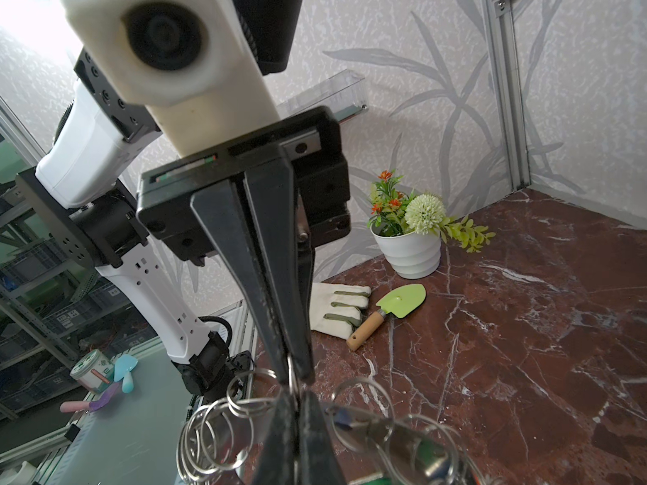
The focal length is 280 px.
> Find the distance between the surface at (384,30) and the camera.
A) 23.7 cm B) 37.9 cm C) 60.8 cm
C
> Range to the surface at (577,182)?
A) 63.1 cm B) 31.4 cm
A
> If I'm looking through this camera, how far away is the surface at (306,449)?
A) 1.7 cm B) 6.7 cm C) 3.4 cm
B
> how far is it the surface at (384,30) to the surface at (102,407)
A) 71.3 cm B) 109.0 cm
B
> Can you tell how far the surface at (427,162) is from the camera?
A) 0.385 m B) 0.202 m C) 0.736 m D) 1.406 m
C
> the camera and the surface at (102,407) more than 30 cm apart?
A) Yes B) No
A
